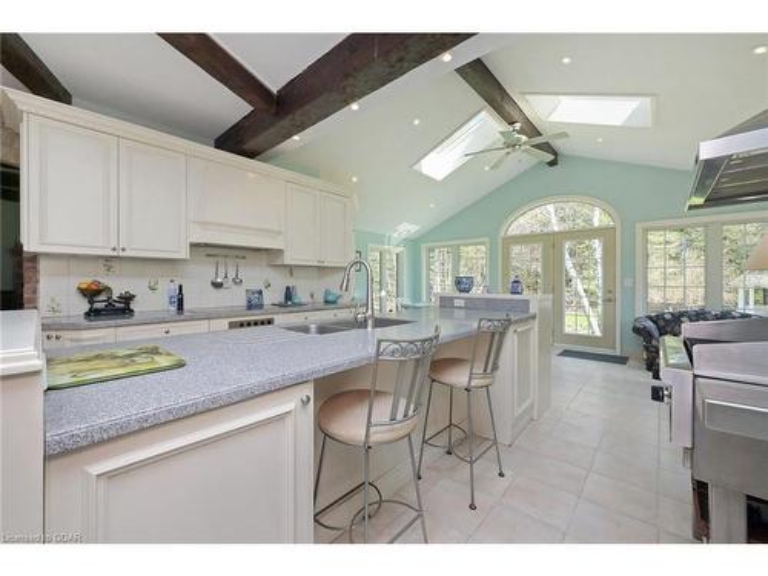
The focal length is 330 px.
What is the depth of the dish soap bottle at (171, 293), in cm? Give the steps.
Opposite edges: (172, 279), (172, 311)
True span ≈ 29.2 cm
Span in pixels = 311 - 279 = 32 px
Depth = focal length × true span / span in pixels = 330 × 29.2 / 32 = 301.1 cm
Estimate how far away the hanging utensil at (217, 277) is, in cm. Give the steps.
Opposite edges: (215, 260), (221, 289)
True span ≈ 29.7 cm
Span in pixels = √((221 - 215)² + (289 - 260)²) = 30 px
Depth = focal length × true span / span in pixels = 330 × 29.7 / 30 = 326.7 cm
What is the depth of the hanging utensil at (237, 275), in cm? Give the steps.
Opposite edges: (235, 262), (241, 285)
True span ≈ 24.5 cm
Span in pixels = √((241 - 235)² + (285 - 262)²) = 24 px
Depth = focal length × true span / span in pixels = 330 × 24.5 / 24 = 336.9 cm
